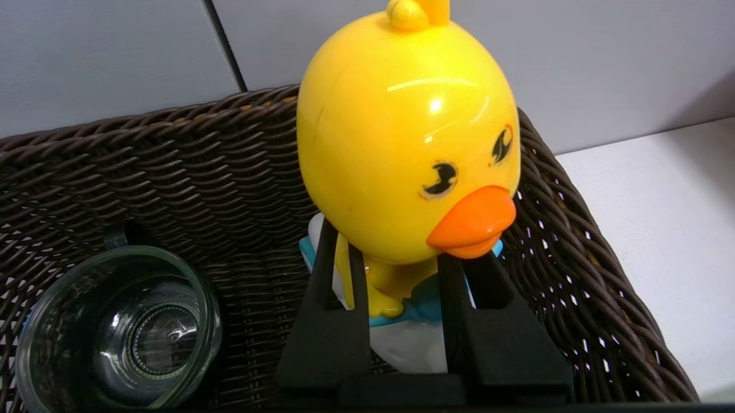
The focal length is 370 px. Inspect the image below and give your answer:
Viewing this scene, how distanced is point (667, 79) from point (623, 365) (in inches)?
9.08

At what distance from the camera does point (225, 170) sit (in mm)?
203

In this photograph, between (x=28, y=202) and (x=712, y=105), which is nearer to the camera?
(x=28, y=202)

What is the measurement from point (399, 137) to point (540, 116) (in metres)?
0.216

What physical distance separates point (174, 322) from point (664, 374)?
0.223 metres

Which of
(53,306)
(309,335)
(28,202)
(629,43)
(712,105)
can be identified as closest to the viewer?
(309,335)

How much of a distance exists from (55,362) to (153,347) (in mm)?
43

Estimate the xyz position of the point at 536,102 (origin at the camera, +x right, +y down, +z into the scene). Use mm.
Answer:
(112, -71, 244)

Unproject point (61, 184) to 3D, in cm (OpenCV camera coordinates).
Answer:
(-15.7, -1.2, 18.8)

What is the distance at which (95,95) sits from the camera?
0.174 m

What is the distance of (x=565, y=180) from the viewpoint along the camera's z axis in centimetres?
15.2

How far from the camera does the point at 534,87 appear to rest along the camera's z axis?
233 mm

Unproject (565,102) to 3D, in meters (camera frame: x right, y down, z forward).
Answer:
(0.135, -0.072, 0.250)

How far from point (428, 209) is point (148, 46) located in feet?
0.497

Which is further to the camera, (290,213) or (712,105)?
(712,105)

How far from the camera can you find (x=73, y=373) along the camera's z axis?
6.72 inches

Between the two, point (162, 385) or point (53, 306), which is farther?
point (162, 385)

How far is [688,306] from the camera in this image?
0.222 metres

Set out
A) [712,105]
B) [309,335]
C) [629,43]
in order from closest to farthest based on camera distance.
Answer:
[309,335]
[629,43]
[712,105]

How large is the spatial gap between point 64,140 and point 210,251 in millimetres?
100

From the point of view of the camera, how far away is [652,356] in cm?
11.4

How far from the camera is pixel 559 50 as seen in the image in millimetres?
213

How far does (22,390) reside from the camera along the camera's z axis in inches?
5.88
